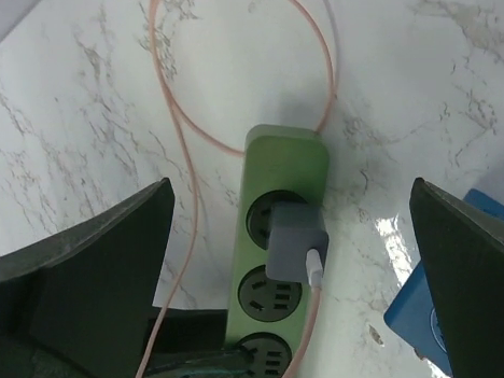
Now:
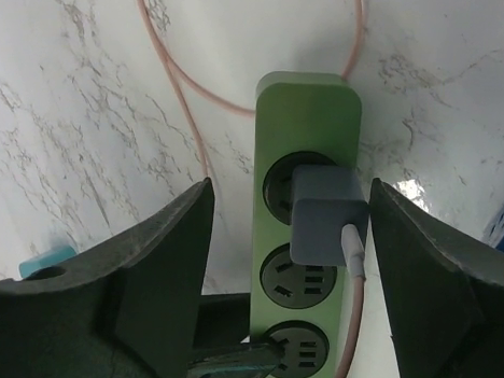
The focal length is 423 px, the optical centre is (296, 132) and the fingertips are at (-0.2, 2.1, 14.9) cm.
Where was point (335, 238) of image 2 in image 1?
[301, 260]
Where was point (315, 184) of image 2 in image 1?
[288, 217]
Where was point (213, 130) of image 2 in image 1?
[206, 167]
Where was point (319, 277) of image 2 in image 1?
[287, 295]
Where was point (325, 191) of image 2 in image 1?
[294, 220]
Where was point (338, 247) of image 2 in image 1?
[303, 267]
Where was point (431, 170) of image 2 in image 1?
[380, 211]
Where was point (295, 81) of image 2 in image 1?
[278, 133]
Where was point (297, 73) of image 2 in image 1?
[281, 127]
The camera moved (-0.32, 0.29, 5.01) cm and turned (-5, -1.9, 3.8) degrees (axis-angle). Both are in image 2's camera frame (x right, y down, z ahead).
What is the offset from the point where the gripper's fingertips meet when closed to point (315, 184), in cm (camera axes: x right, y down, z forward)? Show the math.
Same point in image 1: (288, 217)
Lens distortion: small, but there's too little parallax to triangulate reliably
Estimated depth ≈ 16.2 cm
Right of the camera = (x - centre x) · depth / focal length = (315 - 296) · 16.2 / 423 = 0.7 cm
Down from the camera = (y - centre y) · depth / focal length = (184 - 132) · 16.2 / 423 = 2.0 cm
Offset = (right, down, depth) - fingertips = (0.7, 2.0, 16.2) - (-0.2, 2.1, 14.9) = (0.9, -0.1, 1.3) cm
Between the fingers? maybe
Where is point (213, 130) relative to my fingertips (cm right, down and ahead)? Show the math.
Same point in image 1: (206, 167)
Lens distortion: small
Without the rotation = (206, 167) rotated by (5, 1.9, -3.8) degrees = (222, 135)
Disparity in x = 222 - 213 = 9 px, too small to triangulate
Estimated depth ≈ 26.1 cm
Right of the camera = (x - centre x) · depth / focal length = (213 - 296) · 26.1 / 423 = -5.1 cm
Down from the camera = (y - centre y) · depth / focal length = (130 - 132) · 26.1 / 423 = -0.1 cm
Offset = (right, down, depth) - fingertips = (-5.1, -0.1, 26.1) - (-0.2, 2.1, 14.9) = (-4.9, -2.2, 11.2) cm
Between the fingers? no
